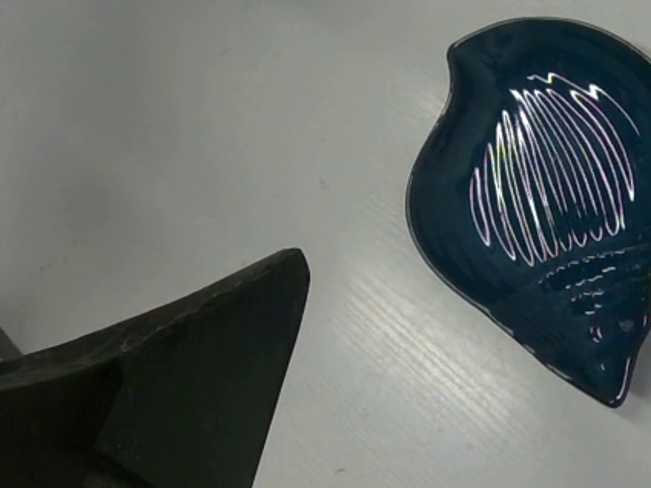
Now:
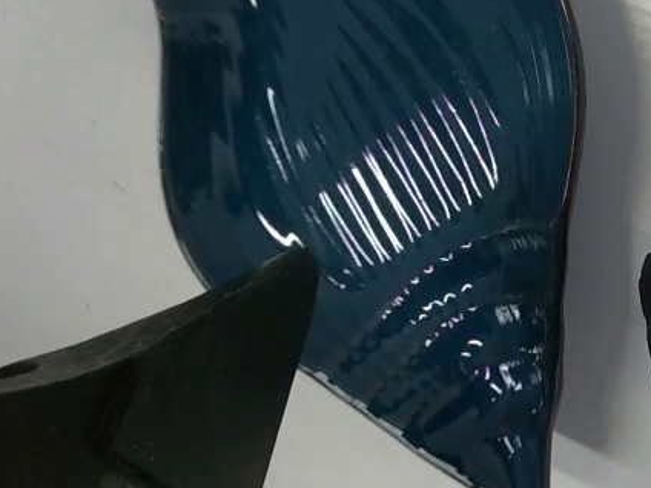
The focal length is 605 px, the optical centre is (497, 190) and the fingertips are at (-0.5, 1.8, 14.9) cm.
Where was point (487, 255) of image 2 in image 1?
[615, 261]
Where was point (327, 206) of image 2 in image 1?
[519, 216]
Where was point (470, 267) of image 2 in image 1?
[603, 266]
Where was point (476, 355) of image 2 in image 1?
[595, 314]
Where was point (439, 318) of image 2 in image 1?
[576, 291]
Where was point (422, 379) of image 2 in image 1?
[556, 324]
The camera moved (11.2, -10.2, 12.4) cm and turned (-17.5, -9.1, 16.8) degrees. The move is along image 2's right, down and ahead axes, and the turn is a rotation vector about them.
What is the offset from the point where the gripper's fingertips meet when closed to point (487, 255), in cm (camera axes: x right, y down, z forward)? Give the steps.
In image 1: (615, 261)
Lens distortion: small
With the camera's turn undone = (615, 261) rotated by (17.5, 9.1, -16.8) degrees = (710, 21)
Parallax in y = 21 - 255 = -234 px
Pixels from centre = 21 - 190 = -169 px
Depth = (focal length × move down - pixels from centre × move ahead) / parallax = (605 × (-10.2) - (-169) × 12.4) / (-234) = (-6171 - (-2095.6)) / (-234) = -4075.4 / (-234) = 17.4 cm
Right of the camera = (x - centre x) × depth / focal length = (487 - 497) × 17.4 / 605 = -0.3 cm
Down from the camera = (y - centre y) × depth / focal length = (255 - 190) × 17.4 / 605 = 1.9 cm
From the fingertips = (right, down, depth) - fingertips = (-0.3, 1.9, 17.4) - (-0.5, 1.8, 14.9) = (0.2, 0.1, 2.5) cm
Between the fingers? no
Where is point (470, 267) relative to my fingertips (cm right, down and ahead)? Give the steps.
In image 1: (603, 266)
Lens distortion: small
With the camera's turn undone = (603, 266) rotated by (17.5, 9.1, -16.8) degrees = (699, 30)
Parallax in y = 30 - 267 = -237 px
Pixels from centre = 30 - 190 = -160 px
Depth = (focal length × move down - pixels from centre × move ahead) / parallax = (605 × (-10.2) - (-160) × 12.4) / (-237) = (-6171 - (-1984)) / (-237) = -4187 / (-237) = 17.7 cm
Right of the camera = (x - centre x) × depth / focal length = (470 - 497) × 17.7 / 605 = -0.8 cm
Down from the camera = (y - centre y) × depth / focal length = (267 - 190) × 17.7 / 605 = 2.3 cm
From the fingertips = (right, down, depth) - fingertips = (-0.8, 2.3, 17.7) - (-0.5, 1.8, 14.9) = (-0.3, 0.5, 2.8) cm
Between the fingers? no
